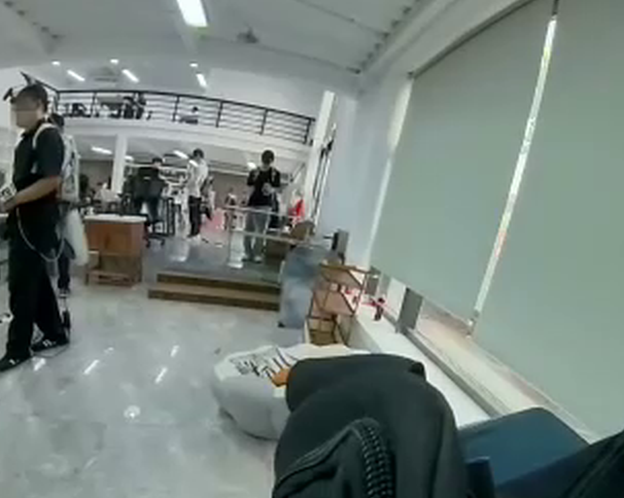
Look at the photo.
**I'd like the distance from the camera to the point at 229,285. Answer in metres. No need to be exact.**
3.6 m

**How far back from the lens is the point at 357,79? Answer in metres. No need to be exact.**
3.8 m

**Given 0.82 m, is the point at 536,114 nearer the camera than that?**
Nope

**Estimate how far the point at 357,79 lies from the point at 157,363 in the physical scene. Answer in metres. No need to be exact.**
3.7 m

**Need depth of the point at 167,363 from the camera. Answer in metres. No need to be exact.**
1.9 m

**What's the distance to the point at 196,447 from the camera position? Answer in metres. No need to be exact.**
1.2 m

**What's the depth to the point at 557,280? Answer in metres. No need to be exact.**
0.9 m

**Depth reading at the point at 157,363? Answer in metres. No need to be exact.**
1.9 m

